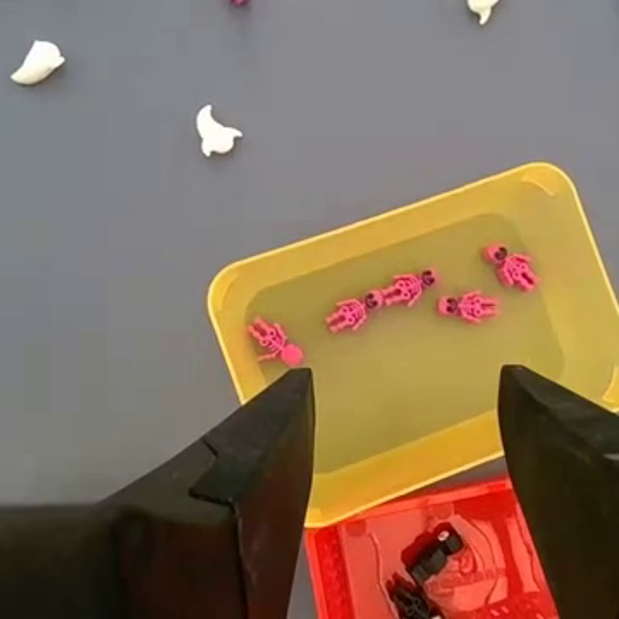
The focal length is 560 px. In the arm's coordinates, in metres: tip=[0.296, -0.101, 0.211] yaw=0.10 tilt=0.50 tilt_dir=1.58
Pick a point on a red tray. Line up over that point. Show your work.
Red tray: at (482, 551)
Where the gripper would land: (351, 391)
Error right in the image ≈ 0.075 m
Error up in the image ≈ -0.090 m
Image right, in the arm's axes = (cos(yaw), sin(yaw)) = (cos(0.10), sin(0.10)) = (0.995, 0.100)
Image up, in the arm's axes = (-sin(yaw), cos(yaw)) = (-0.100, 0.995)
Move = error right × image right + error up × image up = 0.075 × (0.995, 0.100) + (-0.090) × (-0.100, 0.995) = (0.084, -0.082) m
New position = tip + move = (0.296, -0.101) + (0.084, -0.082) = (0.380, -0.183) m
Length of the move = √(0.084² + (-0.082)²) = 0.117 m
Lined up to begin with (within 0.02 m)? 0.117 ≥ 0.02, so no
